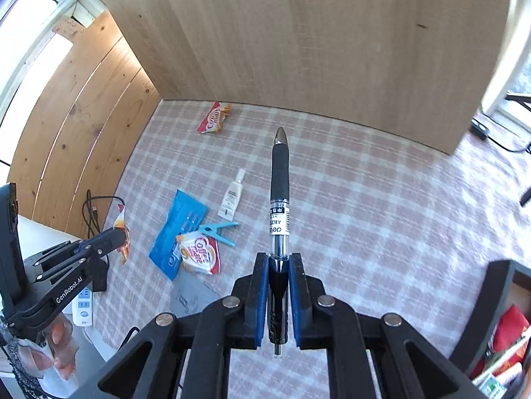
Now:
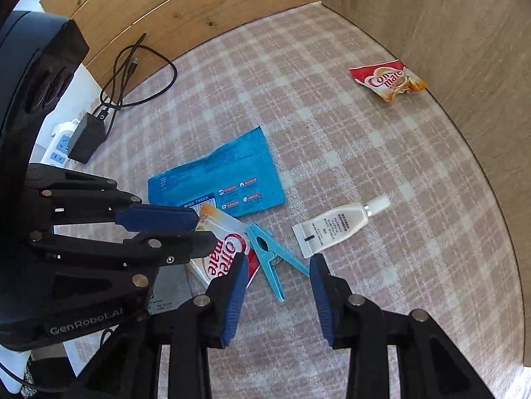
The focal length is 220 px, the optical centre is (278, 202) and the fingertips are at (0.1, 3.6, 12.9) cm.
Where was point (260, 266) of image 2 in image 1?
[216, 239]
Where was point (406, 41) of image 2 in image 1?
[208, 85]
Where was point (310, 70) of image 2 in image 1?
[181, 146]
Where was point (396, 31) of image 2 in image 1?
[201, 84]
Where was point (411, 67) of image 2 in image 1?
[222, 98]
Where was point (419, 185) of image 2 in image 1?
[256, 150]
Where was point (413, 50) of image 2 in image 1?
[215, 88]
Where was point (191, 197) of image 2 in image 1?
[172, 242]
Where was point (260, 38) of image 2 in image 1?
[148, 148]
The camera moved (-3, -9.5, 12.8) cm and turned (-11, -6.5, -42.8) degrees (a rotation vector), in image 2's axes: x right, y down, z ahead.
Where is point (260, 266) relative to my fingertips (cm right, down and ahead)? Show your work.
In image 1: (216, 239)
Lens distortion: small
With the camera's turn undone = (216, 239) rotated by (11, 6.5, 42.8) degrees = (246, 158)
Disparity in y = 158 - 266 = -108 px
Pixels from centre = 158 - 202 = -44 px
Depth = (focal length * move down - pixels from centre * move ahead) / disparity = (220 * (-9.5) - (-44) * 12.8) / (-108) = (-2090 - (-563.2)) / (-108) = -1526.8 / (-108) = 14.1 cm
Right of the camera ~ -1.2 cm
Down from the camera ~ 4.3 cm
From the fingertips = (right, down, depth) - fingertips = (-1.2, 4.3, 14.1) - (0.1, 3.6, 12.9) = (-1.3, 0.7, 1.2) cm
If I closed now, would that point be between the fingertips? maybe
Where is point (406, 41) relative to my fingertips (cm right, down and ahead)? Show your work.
In image 1: (208, 85)
Lens distortion: too large to triangulate
Estimated depth ~ 14.3 cm
Right of the camera ~ 12.5 cm
Down from the camera ~ -15.6 cm
From the fingertips = (right, down, depth) - fingertips = (12.5, -15.6, 14.3) - (0.1, 3.6, 12.9) = (12.4, -19.2, 1.4) cm
If I closed now, would that point be between the fingertips? no
